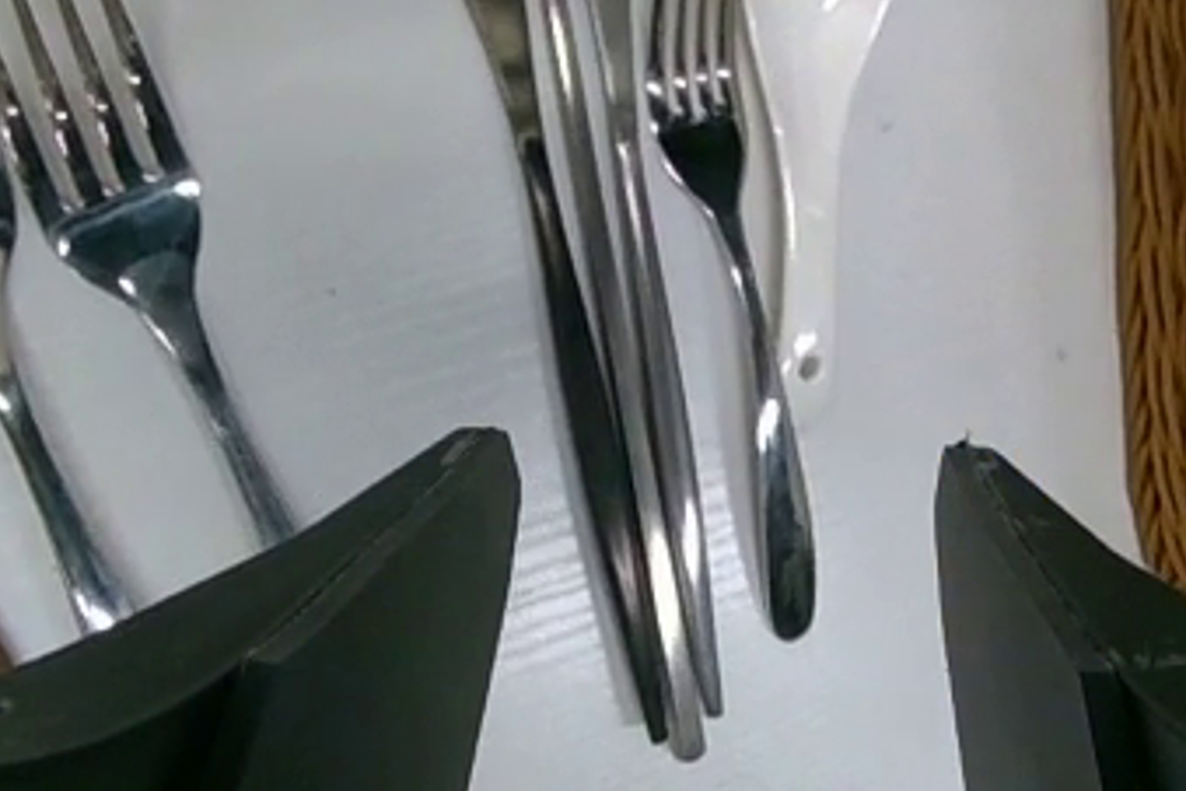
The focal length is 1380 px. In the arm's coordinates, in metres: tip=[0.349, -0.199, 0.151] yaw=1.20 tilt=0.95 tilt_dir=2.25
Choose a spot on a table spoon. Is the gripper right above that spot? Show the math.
Table spoon: at (813, 26)
Where the gripper would land: (332, 343)
Offset right in the image ≈ 0.104 m
Offset up in the image ≈ 0.065 m
Image right, in the arm's axes = (cos(yaw), sin(yaw)) = (cos(1.20), sin(1.20)) = (0.362, 0.932)
Image up, in the arm's axes = (-sin(yaw), cos(yaw)) = (-0.932, 0.362)
Move = offset right × image right + offset up × image up = 0.104 × (0.362, 0.932) + 0.065 × (-0.932, 0.362) = (-0.023, 0.120) m
Goal = tip + move = (0.349, -0.199) + (-0.023, 0.120) = (0.326, -0.079) m
Length of the move = √((-0.023)² + 0.120²) = 0.122 m
Lined up (within 0.02 m)? 0.122 ≥ 0.02, so no
